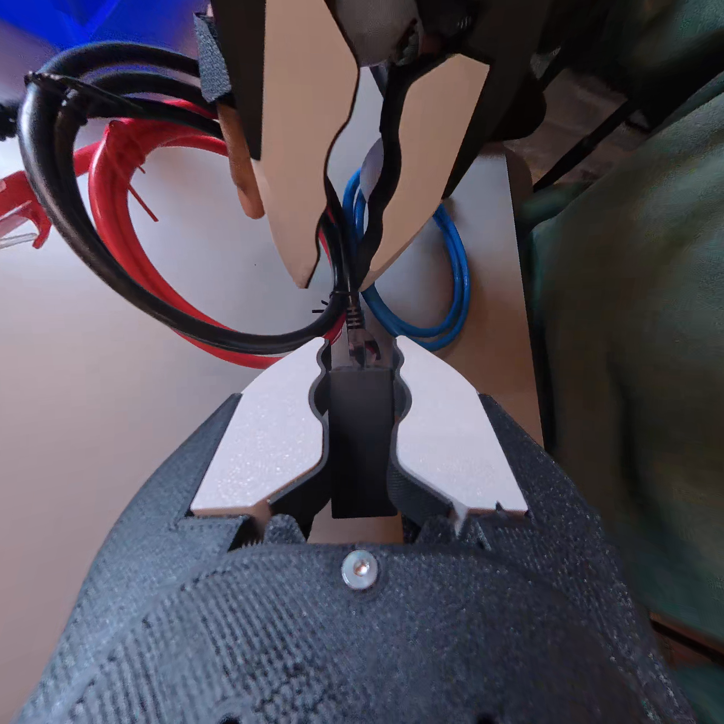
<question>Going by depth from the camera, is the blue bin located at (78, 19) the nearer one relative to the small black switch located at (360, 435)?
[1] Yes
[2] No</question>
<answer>[2]</answer>
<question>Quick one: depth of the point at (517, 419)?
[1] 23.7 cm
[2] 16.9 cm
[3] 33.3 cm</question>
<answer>[1]</answer>
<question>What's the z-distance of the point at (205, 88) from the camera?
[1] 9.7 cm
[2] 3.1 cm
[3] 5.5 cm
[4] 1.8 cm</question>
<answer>[1]</answer>
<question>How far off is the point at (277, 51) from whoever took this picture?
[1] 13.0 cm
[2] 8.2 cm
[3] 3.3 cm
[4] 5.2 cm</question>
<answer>[2]</answer>
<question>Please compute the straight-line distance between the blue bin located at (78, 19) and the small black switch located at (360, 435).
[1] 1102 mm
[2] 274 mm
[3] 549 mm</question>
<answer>[2]</answer>
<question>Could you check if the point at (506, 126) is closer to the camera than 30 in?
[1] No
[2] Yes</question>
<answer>[2]</answer>
